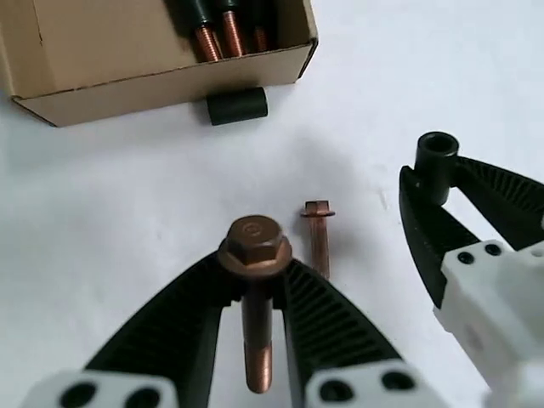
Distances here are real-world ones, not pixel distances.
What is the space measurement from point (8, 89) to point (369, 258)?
10.24 inches

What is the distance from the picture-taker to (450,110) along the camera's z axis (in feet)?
0.991

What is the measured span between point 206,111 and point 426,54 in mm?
181

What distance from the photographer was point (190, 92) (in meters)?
0.273

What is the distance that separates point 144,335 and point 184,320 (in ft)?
0.033

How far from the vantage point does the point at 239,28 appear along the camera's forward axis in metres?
0.291

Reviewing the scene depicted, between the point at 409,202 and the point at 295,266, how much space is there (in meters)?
0.102

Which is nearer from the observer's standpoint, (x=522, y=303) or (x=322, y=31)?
(x=522, y=303)

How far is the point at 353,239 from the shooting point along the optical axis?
282 millimetres

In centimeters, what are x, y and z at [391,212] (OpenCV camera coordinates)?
(8.9, 0.7, 28.7)

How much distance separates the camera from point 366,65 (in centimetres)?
30.5

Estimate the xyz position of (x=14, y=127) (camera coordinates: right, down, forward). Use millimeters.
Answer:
(-189, -56, 281)

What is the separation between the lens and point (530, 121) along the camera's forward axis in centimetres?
30.2

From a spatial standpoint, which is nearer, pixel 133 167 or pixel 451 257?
pixel 451 257

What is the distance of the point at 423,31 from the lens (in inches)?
12.28

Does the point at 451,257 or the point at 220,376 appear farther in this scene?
the point at 220,376

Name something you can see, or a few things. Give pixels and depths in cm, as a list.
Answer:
- bolt (257,247): 11.6 cm

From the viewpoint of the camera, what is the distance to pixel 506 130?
30.1 centimetres
